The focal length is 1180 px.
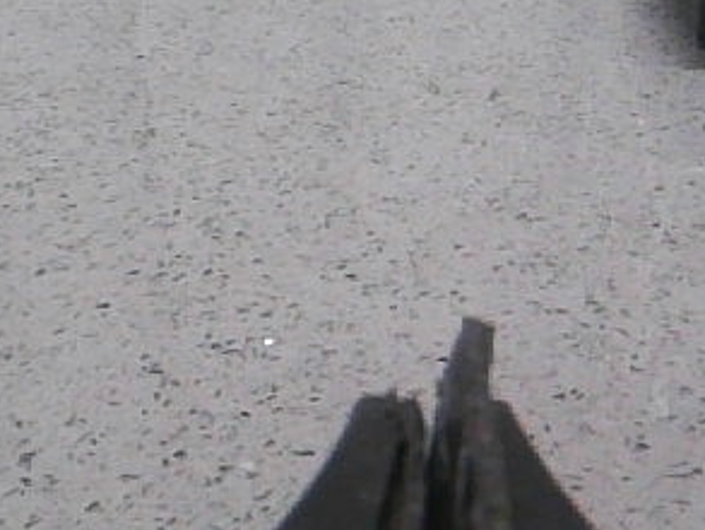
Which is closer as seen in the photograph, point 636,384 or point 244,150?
point 636,384

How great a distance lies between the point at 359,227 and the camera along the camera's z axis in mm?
289

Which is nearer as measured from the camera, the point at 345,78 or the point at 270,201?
the point at 270,201

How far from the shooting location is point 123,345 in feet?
0.82

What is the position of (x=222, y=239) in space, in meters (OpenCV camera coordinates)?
(-0.031, -0.006, 0.286)

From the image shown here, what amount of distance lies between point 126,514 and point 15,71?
0.21 metres

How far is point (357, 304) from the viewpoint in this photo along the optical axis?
261mm

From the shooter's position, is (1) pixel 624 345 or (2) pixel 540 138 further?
(2) pixel 540 138

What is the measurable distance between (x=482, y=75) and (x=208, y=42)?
0.09 m

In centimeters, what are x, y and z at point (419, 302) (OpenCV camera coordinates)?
(1.5, 0.8, 26.2)

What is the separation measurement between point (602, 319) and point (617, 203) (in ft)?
0.17

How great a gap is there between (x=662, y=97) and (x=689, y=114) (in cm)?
1.3

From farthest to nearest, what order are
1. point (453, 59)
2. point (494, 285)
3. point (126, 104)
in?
point (453, 59) → point (126, 104) → point (494, 285)

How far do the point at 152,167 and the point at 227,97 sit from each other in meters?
0.05

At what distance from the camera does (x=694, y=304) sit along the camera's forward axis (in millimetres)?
258

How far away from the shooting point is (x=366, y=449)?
108 mm

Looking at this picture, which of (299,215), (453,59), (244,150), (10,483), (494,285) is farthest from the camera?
(453,59)

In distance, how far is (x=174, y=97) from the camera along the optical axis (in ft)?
1.17

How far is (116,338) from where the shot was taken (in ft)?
0.83

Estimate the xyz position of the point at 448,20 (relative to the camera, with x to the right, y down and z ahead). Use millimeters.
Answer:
(34, -87, 414)

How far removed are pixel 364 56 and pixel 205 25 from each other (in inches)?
2.40

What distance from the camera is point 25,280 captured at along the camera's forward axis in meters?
0.27

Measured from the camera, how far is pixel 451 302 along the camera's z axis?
0.26 m
